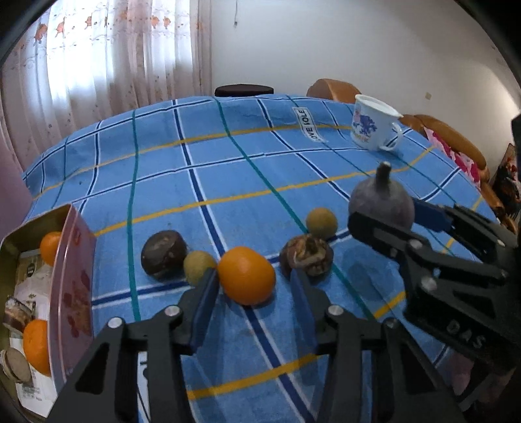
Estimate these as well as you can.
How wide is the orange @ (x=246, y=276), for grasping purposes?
1.4in
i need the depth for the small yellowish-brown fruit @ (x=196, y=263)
4.9in
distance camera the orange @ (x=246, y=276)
4.3in
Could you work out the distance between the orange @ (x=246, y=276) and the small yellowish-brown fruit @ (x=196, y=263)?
1.5in
